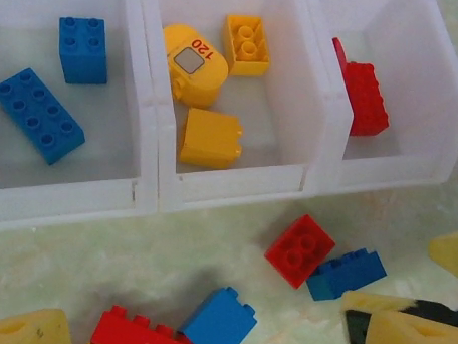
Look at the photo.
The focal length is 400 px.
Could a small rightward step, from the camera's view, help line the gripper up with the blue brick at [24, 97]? no
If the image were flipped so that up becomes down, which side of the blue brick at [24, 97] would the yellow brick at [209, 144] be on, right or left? right
